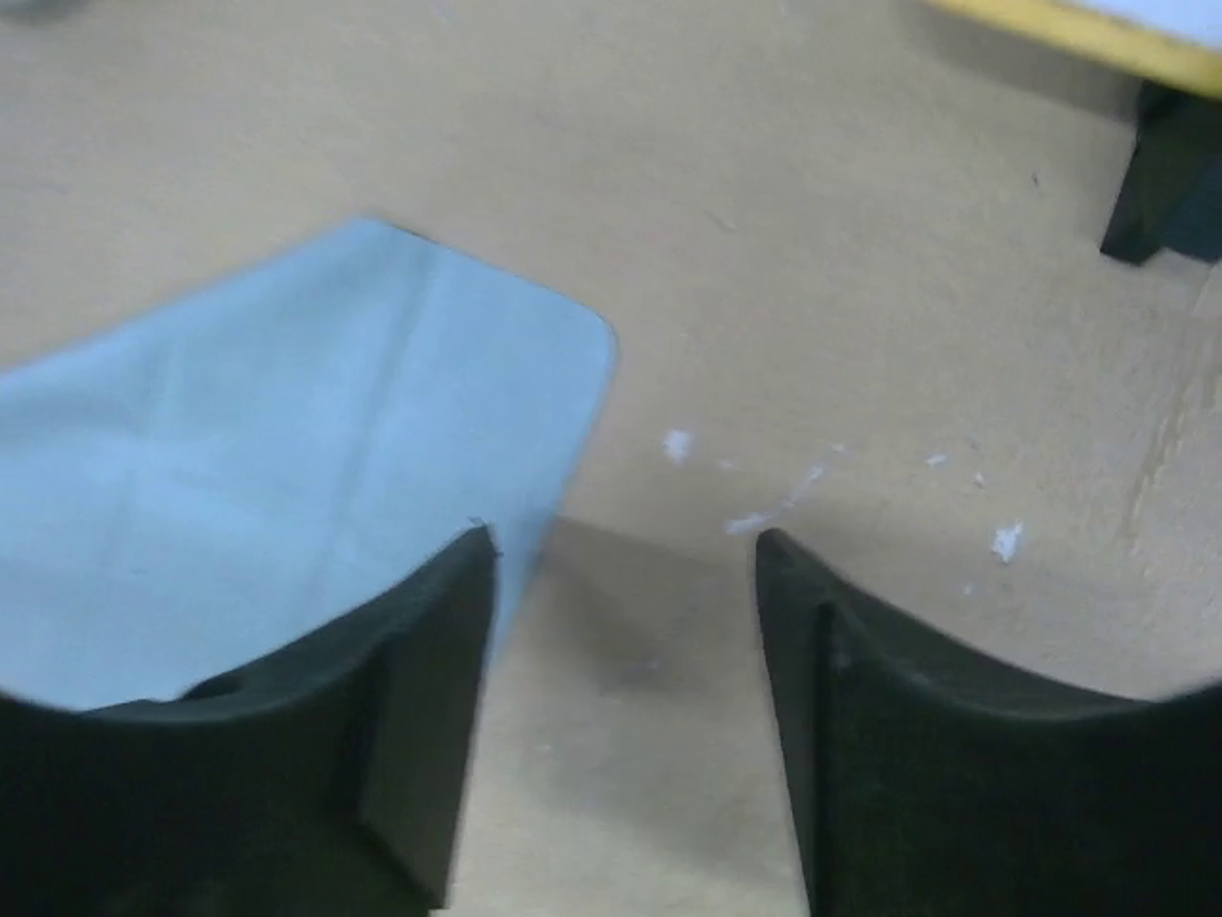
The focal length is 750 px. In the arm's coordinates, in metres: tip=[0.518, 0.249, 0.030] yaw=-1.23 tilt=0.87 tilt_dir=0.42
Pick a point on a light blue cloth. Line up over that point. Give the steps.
Light blue cloth: at (239, 463)
Going straight down, the gripper lands at: (624, 540)
Error right in the picture ≈ -0.088 m
Error up in the picture ≈ 0.017 m
Picture right, in the arm's axes = (cos(yaw), sin(yaw)) = (cos(-1.23), sin(-1.23)) = (0.334, -0.942)
Picture up, in the arm's axes = (-sin(yaw), cos(yaw)) = (0.942, 0.334)
Move = error right · picture right + error up · picture up = -0.088 · (0.334, -0.942) + 0.017 · (0.942, 0.334) = (-0.013, 0.089) m
Goal = tip + move = (0.518, 0.249) + (-0.013, 0.089) = (0.505, 0.338) m
Distance to move = √((-0.013)² + 0.089²) = 0.090 m
Lined up before moving (within 0.02 m)? 0.090 ≥ 0.02, so no
